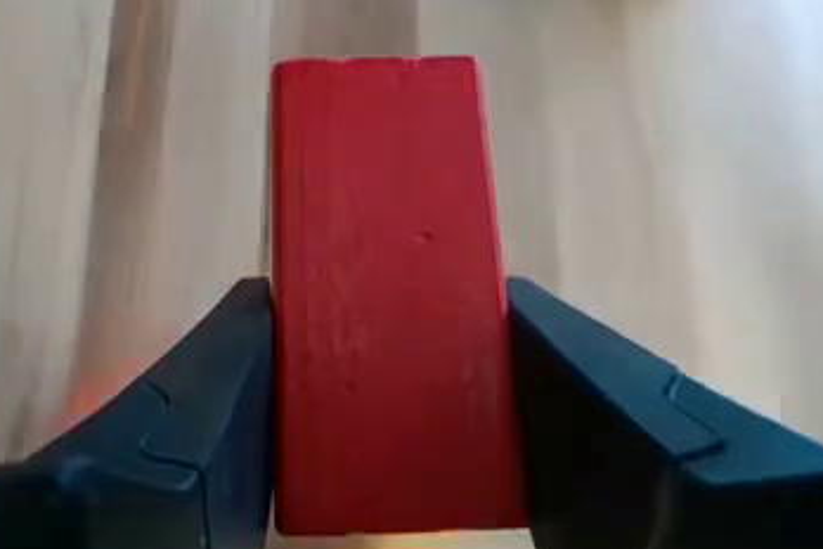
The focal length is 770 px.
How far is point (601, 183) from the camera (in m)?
0.225
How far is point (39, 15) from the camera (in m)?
0.200
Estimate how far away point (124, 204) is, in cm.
19.3
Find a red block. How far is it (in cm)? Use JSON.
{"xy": [393, 356], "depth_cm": 8.9}
